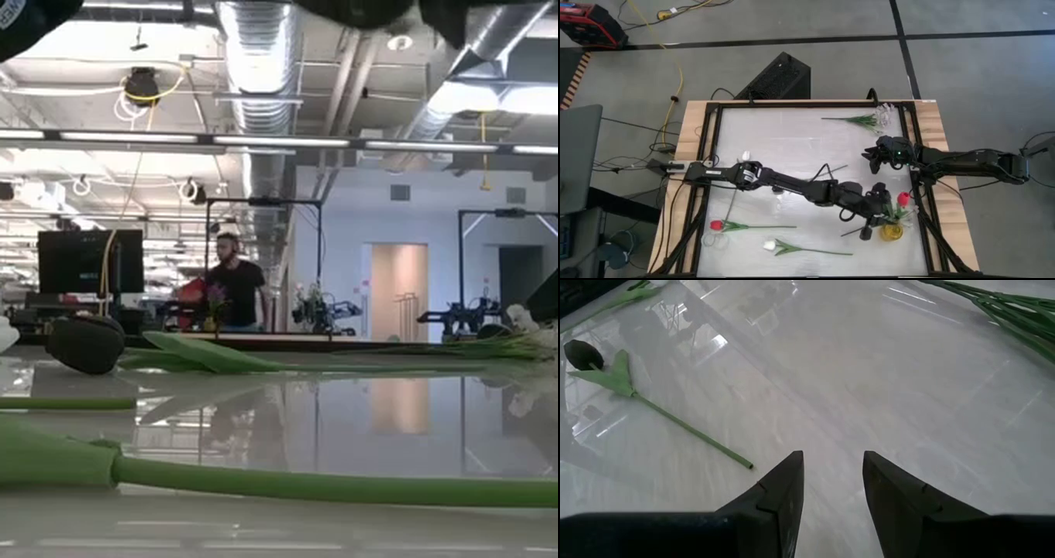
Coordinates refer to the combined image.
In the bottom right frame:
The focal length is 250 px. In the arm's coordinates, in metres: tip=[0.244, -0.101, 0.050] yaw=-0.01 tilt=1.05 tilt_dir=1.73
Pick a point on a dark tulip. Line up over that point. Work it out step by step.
Dark tulip: pixel (582, 354)
Going straight down, the gripper lands at: (853, 502)
Error right in the image: about -0.305 m
Error up in the image: about 0.197 m
Image right, in the arm's axes = (cos(yaw), sin(yaw)) = (cos(-0.01), sin(-0.01)) = (1.000, -0.010)
Image up, in the arm's axes = (-sin(yaw), cos(yaw)) = (0.010, 1.000)
Move = error right * image right + error up * image up = -0.305 * (1.000, -0.010) + 0.197 * (0.010, 1.000) = (-0.303, 0.200) m
Goal = tip + move = (0.244, -0.101) + (-0.303, 0.200) = (-0.059, 0.099) m
Distance to move = sqrt((-0.303)^2 + 0.200^2) = 0.363 m
Lined up before moving (within 0.02 m)? 0.363 >= 0.02, so no
